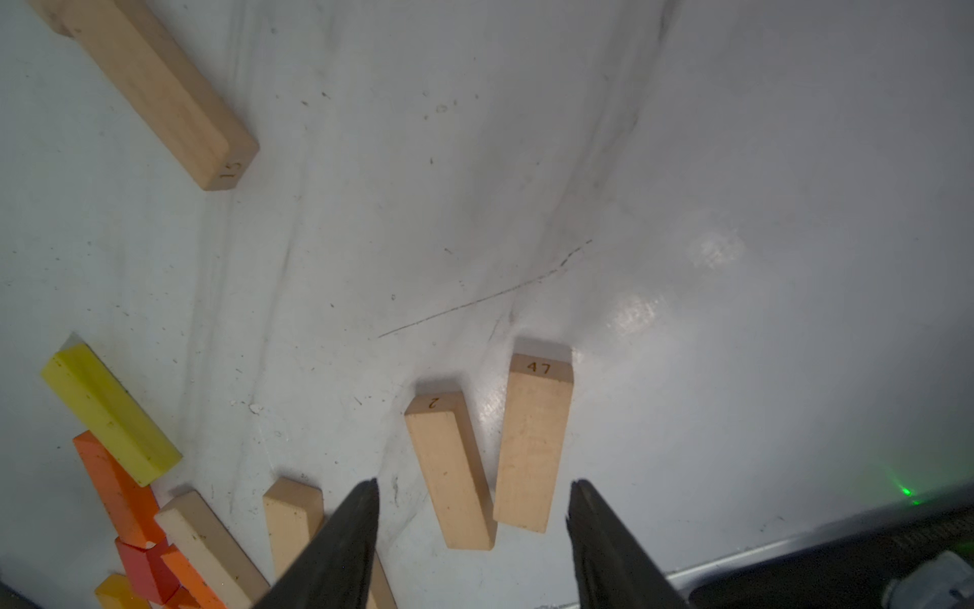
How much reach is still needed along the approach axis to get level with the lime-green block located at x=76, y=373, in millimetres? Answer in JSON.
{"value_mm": 97}
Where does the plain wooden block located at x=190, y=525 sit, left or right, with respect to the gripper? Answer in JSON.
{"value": "left"}
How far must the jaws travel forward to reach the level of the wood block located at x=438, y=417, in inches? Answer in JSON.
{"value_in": 1.9}
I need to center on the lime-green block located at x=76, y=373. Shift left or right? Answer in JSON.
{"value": "left"}
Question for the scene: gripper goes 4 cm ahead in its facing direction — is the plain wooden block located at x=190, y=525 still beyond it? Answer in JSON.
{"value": true}
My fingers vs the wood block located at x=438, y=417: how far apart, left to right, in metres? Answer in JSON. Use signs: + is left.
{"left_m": 0.016}
